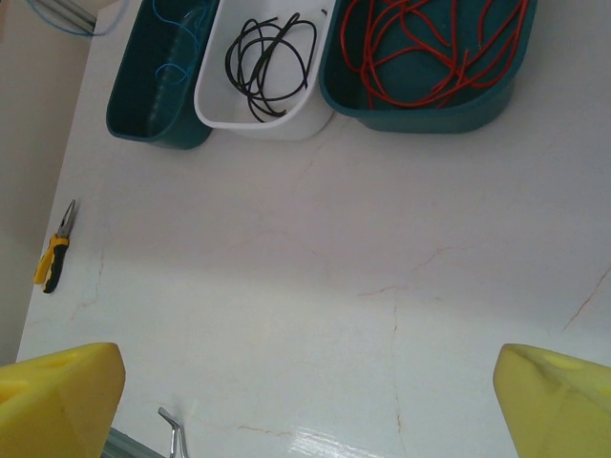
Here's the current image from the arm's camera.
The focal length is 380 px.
distance from the surface at x=549, y=334 to the surface at x=105, y=79 is roughly 76 cm
The distance from the surface at x=128, y=285 to the surface at x=403, y=145 is 41 cm.
Measured point to point, the surface at x=30, y=119 and the surface at x=420, y=363 are 80 cm apart.
The depth of the surface at x=403, y=145 is 35 cm.
Checking the surface at x=549, y=334 against the surface at x=105, y=79, the one with less depth is the surface at x=549, y=334.
